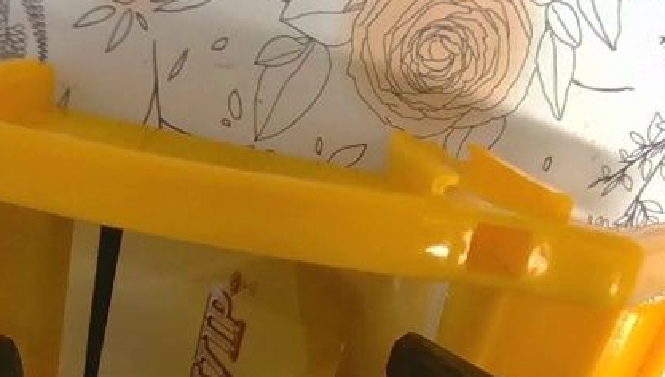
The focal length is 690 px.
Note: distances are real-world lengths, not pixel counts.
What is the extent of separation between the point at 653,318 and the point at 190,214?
0.088 metres

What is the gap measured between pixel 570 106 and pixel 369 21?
48mm

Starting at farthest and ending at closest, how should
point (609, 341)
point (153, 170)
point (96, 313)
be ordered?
1. point (96, 313)
2. point (609, 341)
3. point (153, 170)

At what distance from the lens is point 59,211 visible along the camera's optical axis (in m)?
0.085

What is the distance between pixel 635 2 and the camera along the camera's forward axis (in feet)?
0.531

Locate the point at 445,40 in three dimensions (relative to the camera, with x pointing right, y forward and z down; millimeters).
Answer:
(24, 162, -32)

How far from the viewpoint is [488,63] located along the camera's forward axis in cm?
16.3

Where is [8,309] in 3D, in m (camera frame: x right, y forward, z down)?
(-0.084, 0.166, 0.031)

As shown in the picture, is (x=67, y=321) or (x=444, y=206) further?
(x=67, y=321)

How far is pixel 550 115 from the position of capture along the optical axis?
167 millimetres

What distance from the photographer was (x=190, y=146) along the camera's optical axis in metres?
0.157

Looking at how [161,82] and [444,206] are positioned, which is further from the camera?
[161,82]

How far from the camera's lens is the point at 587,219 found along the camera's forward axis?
17.3 cm

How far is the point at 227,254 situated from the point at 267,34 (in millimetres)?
50

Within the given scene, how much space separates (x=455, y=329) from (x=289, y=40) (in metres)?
0.077

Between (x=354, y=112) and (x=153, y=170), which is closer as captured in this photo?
(x=153, y=170)

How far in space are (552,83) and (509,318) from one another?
5.3cm

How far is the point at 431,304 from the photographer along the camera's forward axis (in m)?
0.170

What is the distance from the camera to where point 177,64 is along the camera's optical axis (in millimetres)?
160

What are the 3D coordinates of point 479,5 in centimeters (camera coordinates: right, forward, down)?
(3.0, 16.0, -3.8)

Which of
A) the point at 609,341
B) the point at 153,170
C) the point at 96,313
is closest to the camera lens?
the point at 153,170

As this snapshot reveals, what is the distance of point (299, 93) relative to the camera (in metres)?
0.163

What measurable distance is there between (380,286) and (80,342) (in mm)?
72
